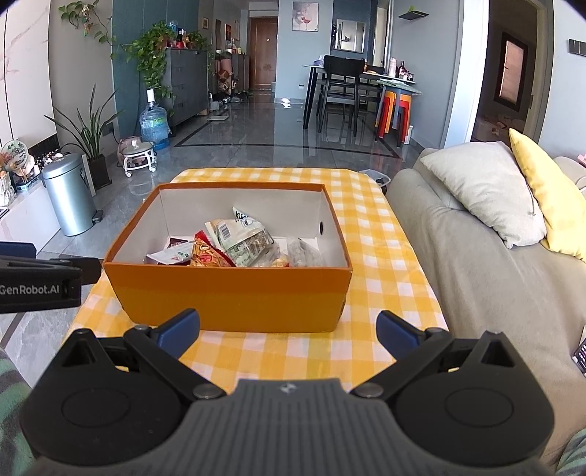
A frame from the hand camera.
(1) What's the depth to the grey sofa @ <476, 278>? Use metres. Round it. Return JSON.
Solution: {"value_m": 0.49}
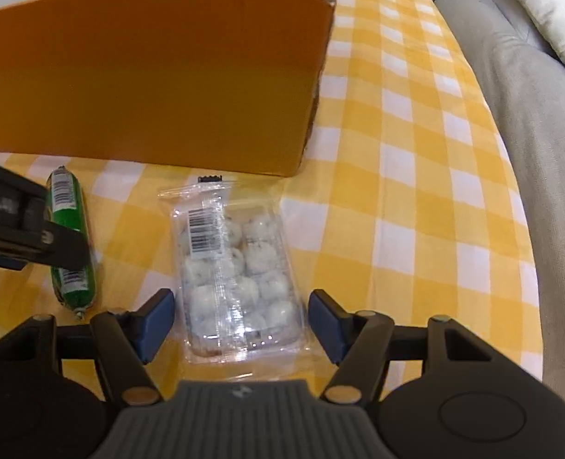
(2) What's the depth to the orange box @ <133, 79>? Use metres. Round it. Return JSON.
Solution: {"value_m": 0.14}
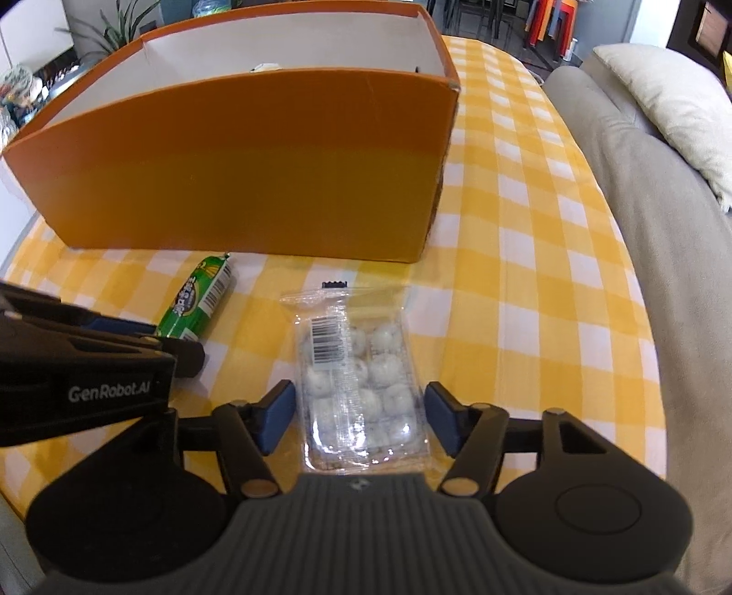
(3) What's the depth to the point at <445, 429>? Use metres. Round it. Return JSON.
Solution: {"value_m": 0.11}
